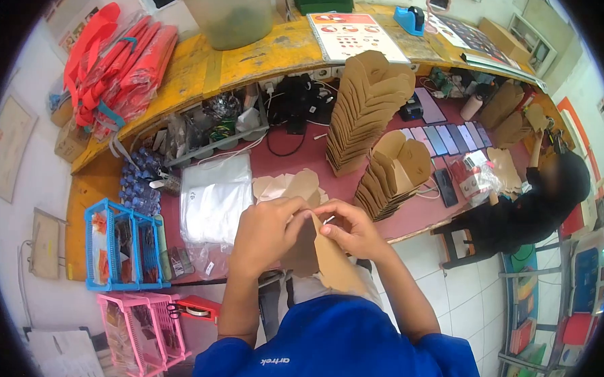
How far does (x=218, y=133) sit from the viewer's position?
76.8 centimetres

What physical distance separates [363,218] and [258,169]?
1.850 feet

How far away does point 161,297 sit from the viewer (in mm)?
573

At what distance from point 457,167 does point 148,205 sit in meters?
1.34

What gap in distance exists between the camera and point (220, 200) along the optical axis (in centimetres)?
73.1

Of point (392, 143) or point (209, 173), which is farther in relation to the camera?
point (209, 173)

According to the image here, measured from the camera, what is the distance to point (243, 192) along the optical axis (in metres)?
0.74

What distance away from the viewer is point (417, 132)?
0.80m

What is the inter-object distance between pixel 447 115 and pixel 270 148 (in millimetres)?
887

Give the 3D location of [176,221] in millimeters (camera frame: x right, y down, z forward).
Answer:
(-538, 139, 766)

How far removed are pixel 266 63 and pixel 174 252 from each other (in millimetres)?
767

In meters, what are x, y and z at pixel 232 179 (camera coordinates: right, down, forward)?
(-0.267, -0.035, 0.762)

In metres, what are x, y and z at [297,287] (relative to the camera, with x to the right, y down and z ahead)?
(-0.012, 0.267, 0.519)

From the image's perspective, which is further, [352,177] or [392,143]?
[352,177]

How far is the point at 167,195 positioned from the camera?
2.566ft

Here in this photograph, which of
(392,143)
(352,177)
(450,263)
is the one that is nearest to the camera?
(392,143)

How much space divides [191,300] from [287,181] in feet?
2.01

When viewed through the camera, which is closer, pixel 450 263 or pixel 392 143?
pixel 392 143

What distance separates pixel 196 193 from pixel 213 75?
0.47 m

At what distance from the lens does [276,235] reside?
272mm

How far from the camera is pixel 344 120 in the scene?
0.46m

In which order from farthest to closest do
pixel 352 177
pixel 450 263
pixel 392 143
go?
1. pixel 450 263
2. pixel 352 177
3. pixel 392 143

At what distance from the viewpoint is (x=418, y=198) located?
70.0cm
